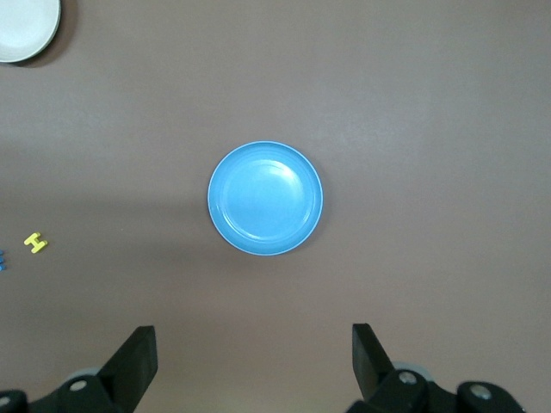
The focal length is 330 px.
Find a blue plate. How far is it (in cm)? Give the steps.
Pixel: (264, 188)
Opposite edges: (207, 198), (322, 198)
Size in pixels = 322 − 207 = 115 px
Actual size ≈ 19.7 cm
Depth = focal length × actual size / size in pixels = 330 × 19.7 / 115 = 56.5 cm
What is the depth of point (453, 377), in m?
0.624
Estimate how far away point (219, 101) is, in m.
0.577
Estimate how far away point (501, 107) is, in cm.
55.6
